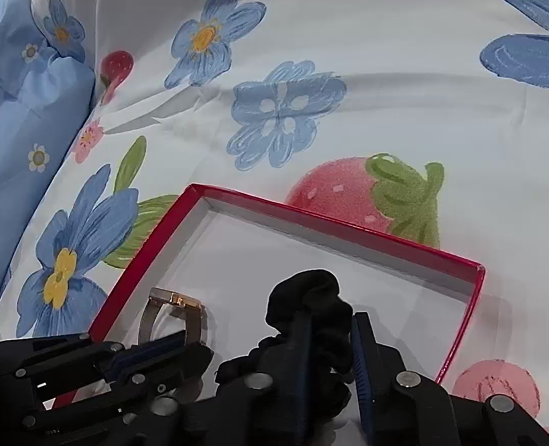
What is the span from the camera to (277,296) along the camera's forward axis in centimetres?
13.1

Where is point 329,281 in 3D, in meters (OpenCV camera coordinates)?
(0.023, 0.025, 0.128)

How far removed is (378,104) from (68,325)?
0.330 m

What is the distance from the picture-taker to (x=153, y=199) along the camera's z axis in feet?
0.891

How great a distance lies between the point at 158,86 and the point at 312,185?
28.3cm

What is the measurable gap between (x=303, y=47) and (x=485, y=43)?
0.502 ft

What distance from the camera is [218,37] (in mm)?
293

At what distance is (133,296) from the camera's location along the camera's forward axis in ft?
0.717

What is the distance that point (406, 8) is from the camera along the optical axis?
0.200 metres

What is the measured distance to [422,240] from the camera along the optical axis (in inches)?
5.16

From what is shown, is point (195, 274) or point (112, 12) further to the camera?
point (112, 12)

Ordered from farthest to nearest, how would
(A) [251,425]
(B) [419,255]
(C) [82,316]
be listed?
(C) [82,316]
(B) [419,255]
(A) [251,425]

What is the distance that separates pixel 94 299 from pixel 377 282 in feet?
0.776

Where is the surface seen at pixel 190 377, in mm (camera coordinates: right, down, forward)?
(-52, 89, 163)

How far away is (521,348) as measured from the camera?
8.7cm

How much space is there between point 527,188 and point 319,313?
0.383ft

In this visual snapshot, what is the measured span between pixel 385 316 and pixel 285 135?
154 mm

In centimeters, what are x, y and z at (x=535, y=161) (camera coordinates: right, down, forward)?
(13.1, -3.5, 11.6)

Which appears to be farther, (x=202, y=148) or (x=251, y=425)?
(x=202, y=148)

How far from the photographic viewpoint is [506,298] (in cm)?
10.0

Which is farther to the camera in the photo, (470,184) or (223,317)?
(223,317)

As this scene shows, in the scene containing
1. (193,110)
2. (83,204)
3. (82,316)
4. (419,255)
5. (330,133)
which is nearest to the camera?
(419,255)

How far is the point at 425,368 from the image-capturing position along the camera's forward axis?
104mm
